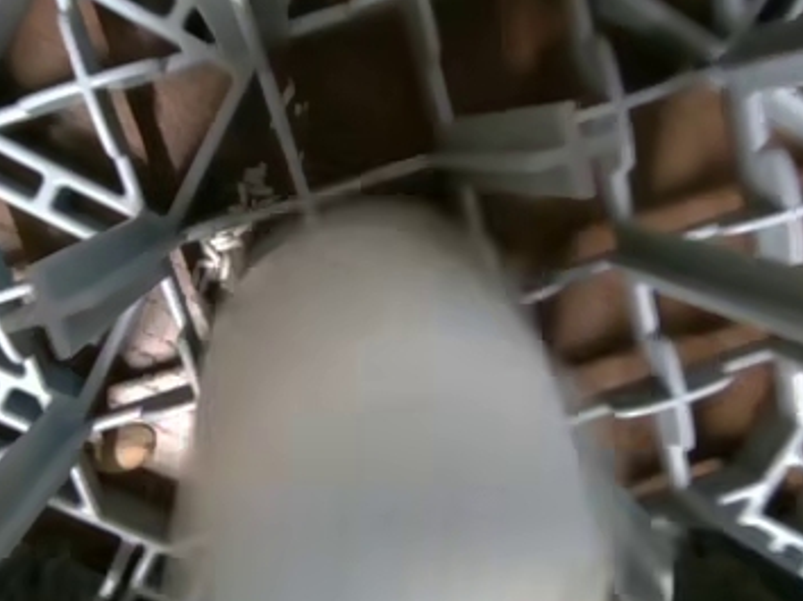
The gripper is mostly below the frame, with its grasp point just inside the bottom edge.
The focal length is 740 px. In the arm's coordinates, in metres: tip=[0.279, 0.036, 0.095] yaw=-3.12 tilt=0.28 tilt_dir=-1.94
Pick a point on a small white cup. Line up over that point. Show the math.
Small white cup: pixel (395, 470)
Spot straight below the gripper: (359, 573)
Gap right in the image ≈ 0.006 m
Gap up in the image ≈ 0.011 m
Image right, in the arm's axes = (cos(yaw), sin(yaw)) = (cos(-3.12), sin(-3.12)) = (-1.000, -0.022)
Image up, in the arm's axes = (-sin(yaw), cos(yaw)) = (0.022, -1.000)
Move = gap right × image right + gap up × image up = 0.006 × (-1.000, -0.022) + 0.011 × (0.022, -1.000) = (-0.006, -0.011) m
Target = tip + move = (0.279, 0.036) + (-0.006, -0.011) = (0.273, 0.025) m
Length of the move = √((-0.006)² + (-0.011)²) = 0.013 m
Lined up before moving (within 0.02 m)? 0.013 < 0.02, so yes
